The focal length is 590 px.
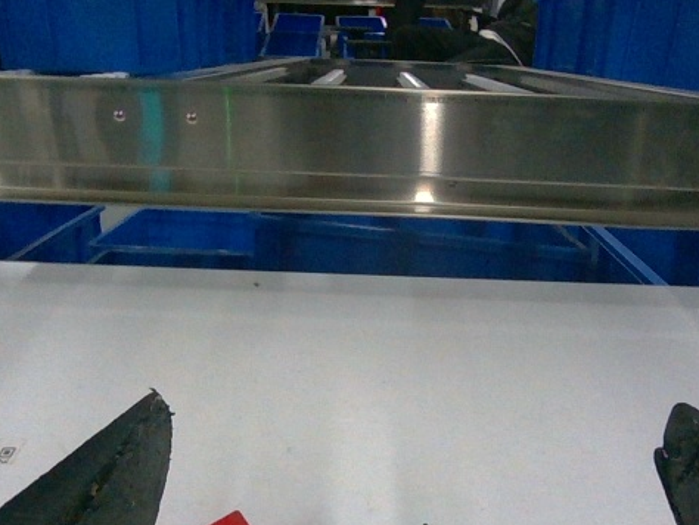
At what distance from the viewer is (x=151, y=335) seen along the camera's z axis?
0.471 meters

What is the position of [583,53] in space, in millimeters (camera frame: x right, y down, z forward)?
(396, -353, 1008)

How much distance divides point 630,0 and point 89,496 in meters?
1.014

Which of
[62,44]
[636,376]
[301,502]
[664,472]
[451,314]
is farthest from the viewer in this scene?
[62,44]

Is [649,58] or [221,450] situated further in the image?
[649,58]

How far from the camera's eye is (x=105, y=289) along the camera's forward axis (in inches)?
20.88

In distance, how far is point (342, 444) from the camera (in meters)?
0.375

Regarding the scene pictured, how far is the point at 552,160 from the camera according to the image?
0.464 meters

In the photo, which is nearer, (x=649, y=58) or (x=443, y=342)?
(x=443, y=342)

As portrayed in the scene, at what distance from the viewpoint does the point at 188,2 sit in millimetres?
910

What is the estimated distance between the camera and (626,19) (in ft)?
2.931

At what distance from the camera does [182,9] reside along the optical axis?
914 mm

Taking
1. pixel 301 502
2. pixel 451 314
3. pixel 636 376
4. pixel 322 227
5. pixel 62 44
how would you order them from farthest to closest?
pixel 62 44 → pixel 322 227 → pixel 451 314 → pixel 636 376 → pixel 301 502

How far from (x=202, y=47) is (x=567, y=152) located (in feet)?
2.238

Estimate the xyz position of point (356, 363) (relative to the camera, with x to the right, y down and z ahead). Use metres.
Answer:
(0.005, 0.077, 0.445)

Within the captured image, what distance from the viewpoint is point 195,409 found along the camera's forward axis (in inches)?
15.74

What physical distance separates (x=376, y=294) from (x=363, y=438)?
0.175 m

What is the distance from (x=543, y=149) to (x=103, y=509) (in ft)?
1.448

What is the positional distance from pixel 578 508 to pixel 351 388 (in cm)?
16.5

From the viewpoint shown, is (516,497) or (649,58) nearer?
(516,497)

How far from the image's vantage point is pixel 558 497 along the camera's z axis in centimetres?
34.2

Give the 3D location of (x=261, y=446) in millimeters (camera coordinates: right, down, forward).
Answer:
(-55, 117, 372)

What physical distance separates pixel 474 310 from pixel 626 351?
4.94 inches
